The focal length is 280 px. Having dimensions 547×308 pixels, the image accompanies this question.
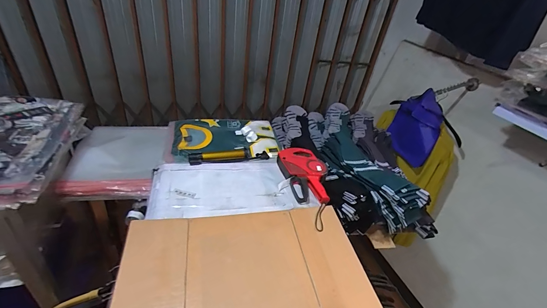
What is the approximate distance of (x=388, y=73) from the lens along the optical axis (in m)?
1.936

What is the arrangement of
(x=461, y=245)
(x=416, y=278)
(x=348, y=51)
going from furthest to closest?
1. (x=348, y=51)
2. (x=416, y=278)
3. (x=461, y=245)

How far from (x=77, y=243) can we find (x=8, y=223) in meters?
0.535

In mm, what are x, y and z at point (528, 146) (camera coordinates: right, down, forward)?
(1148, -33, 1210)

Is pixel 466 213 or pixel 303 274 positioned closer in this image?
pixel 303 274

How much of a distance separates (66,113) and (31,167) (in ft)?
0.898

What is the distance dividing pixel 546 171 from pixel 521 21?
2.131ft

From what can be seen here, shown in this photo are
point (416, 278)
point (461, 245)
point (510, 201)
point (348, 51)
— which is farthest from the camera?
point (348, 51)

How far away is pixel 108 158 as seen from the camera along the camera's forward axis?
100.4cm

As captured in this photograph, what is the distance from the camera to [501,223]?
4.164ft

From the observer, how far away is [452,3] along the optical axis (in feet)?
4.361

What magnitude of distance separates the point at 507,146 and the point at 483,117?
18.4cm

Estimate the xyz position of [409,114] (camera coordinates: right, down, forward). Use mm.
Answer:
(674, -196, 1354)

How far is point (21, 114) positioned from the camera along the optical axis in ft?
2.523

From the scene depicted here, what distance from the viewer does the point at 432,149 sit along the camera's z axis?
129.4 centimetres

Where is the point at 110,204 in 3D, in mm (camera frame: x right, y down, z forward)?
(-630, 196, 1085)

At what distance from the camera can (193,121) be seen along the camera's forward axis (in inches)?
43.62

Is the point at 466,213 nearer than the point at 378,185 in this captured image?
No

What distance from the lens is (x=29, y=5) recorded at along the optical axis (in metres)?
1.606

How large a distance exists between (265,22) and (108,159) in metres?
1.385

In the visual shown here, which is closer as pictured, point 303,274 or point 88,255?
point 303,274

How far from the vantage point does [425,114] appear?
1.257m

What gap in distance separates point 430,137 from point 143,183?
1225mm
